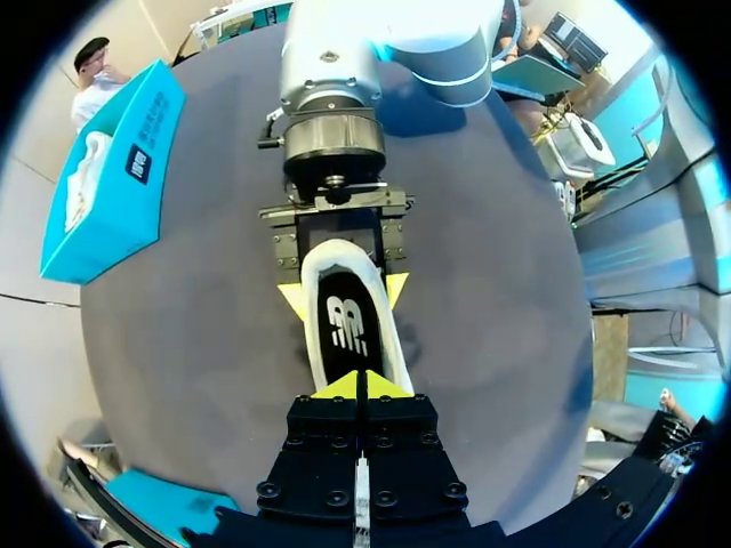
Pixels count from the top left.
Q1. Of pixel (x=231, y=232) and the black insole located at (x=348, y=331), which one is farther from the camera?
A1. Pixel (x=231, y=232).

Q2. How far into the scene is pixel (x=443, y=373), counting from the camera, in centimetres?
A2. 25.4 centimetres.

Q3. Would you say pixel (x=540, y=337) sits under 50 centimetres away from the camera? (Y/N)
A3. Y.

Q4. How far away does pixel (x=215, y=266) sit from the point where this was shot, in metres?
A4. 0.261 metres.

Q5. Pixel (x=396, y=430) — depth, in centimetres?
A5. 6.7 centimetres.

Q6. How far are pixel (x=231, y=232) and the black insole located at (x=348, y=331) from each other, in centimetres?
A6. 19.3 centimetres.

